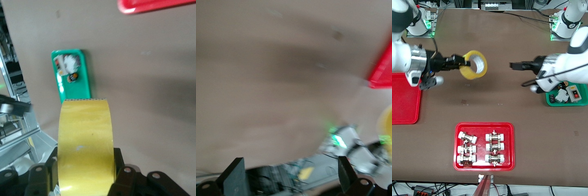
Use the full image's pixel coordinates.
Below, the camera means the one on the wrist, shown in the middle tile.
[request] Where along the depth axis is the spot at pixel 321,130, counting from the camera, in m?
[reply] Roughly 0.88 m.
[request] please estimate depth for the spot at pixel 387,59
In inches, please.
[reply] I'd estimate 28 in.
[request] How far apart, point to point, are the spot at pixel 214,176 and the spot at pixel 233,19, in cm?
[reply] The distance is about 70 cm.
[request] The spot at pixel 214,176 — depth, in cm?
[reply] Its depth is about 74 cm.
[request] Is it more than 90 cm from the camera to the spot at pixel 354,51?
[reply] no
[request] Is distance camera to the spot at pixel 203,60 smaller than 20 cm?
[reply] no
